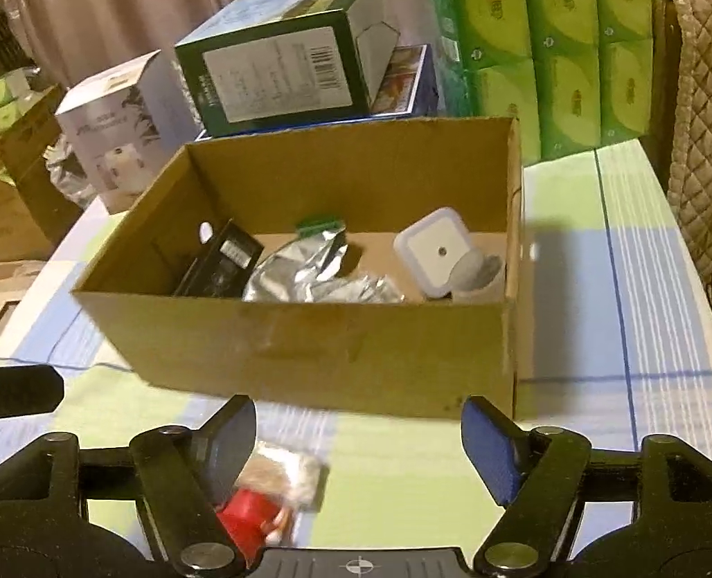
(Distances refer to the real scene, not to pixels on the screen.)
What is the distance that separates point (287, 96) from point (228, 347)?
0.303m

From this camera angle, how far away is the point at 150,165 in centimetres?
65.5

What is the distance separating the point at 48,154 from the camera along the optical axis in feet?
3.727

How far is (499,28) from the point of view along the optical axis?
0.453m

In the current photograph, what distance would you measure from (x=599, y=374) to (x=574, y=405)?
35 mm

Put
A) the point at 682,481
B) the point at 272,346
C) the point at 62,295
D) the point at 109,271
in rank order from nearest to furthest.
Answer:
the point at 682,481 → the point at 272,346 → the point at 109,271 → the point at 62,295

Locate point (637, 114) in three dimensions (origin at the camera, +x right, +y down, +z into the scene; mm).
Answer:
(342, -211, 538)

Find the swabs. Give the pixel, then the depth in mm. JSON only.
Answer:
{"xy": [291, 476], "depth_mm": 342}

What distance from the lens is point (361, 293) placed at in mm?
453

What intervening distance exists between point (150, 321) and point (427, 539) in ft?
0.816

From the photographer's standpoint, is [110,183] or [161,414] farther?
[110,183]

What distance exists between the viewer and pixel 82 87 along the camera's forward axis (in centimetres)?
61.9

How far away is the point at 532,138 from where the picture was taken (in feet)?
1.772

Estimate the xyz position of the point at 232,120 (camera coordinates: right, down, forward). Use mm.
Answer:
(-143, -195, 566)

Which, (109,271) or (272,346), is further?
(109,271)

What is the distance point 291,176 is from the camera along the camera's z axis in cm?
50.4

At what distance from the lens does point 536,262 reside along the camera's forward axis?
18.06 inches

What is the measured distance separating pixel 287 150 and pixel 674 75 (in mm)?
495
